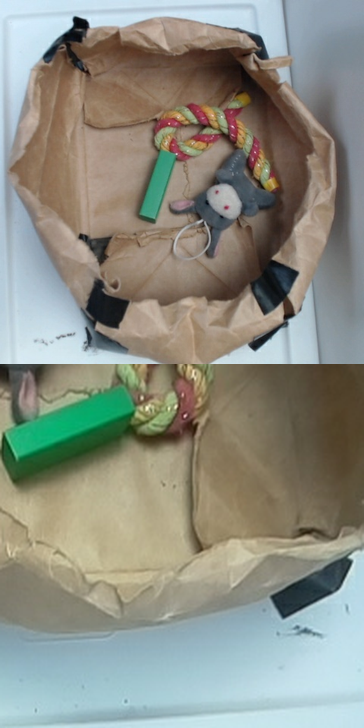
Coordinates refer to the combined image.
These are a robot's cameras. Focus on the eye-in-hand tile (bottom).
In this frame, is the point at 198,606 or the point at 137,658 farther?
the point at 137,658

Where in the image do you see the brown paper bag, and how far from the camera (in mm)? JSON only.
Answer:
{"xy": [0, 571], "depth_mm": 153}

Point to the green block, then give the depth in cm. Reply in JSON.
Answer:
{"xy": [67, 429], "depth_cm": 26.3}

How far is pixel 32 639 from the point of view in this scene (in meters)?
0.27

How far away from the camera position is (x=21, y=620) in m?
0.17

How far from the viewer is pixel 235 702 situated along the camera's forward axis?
287 millimetres

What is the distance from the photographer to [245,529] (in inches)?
11.72

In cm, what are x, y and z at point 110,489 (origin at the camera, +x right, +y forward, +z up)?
(-3.4, 29.4, 2.9)

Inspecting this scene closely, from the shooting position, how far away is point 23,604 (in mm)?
161

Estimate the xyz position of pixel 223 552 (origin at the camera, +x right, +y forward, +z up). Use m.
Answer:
(0.011, 0.167, -0.002)

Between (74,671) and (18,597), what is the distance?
0.12 m

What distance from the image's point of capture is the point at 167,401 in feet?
0.95

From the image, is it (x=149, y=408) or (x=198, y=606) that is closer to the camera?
(x=198, y=606)

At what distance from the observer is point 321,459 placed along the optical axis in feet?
1.03

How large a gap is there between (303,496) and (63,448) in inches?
4.71

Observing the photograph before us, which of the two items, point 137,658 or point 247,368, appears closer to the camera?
point 137,658

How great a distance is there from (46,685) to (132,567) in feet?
0.23

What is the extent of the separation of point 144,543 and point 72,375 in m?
0.09

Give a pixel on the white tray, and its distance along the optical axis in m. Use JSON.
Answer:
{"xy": [69, 686], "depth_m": 0.268}

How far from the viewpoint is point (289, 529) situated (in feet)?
1.01
